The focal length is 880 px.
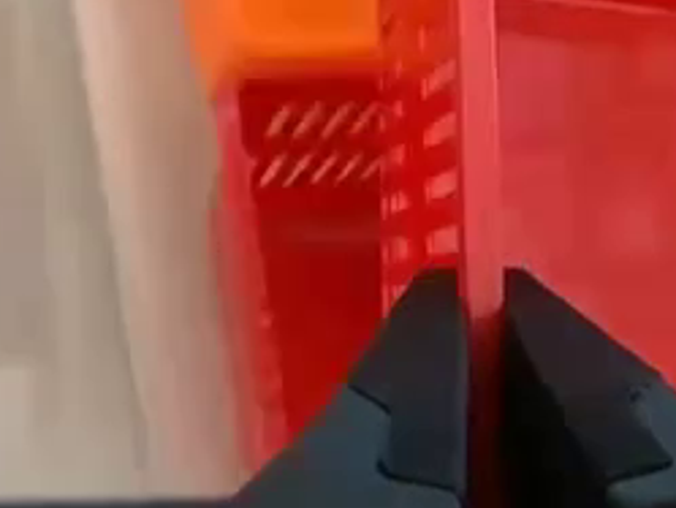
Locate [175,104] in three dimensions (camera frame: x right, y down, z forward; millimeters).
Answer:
(-72, -67, 394)

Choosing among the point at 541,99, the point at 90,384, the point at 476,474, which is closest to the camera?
the point at 476,474

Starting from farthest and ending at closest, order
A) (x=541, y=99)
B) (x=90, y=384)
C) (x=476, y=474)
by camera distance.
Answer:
1. (x=90, y=384)
2. (x=541, y=99)
3. (x=476, y=474)

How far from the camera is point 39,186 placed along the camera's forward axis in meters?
0.359

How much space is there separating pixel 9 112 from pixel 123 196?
56 mm

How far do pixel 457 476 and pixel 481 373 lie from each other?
30 millimetres

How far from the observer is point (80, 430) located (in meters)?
0.341

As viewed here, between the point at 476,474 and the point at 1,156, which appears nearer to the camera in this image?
the point at 476,474

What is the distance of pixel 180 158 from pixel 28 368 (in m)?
0.108

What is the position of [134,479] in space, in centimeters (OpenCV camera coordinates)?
(-7.6, 8.4, 34.4)

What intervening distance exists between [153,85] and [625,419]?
1.148 feet

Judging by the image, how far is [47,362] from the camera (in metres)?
0.342

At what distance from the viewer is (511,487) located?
3.48 inches

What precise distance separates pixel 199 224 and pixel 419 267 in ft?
0.884

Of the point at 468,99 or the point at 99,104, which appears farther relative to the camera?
the point at 99,104

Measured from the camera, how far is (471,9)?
0.103 metres

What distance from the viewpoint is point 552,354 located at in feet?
0.271

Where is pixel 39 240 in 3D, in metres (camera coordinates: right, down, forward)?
(-0.117, -0.006, 0.353)

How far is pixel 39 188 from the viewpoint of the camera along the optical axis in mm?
359

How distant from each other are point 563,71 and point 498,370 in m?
0.102

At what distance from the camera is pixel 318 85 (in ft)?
0.760

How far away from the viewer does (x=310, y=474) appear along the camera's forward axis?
2.49 inches

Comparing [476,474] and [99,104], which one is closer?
[476,474]
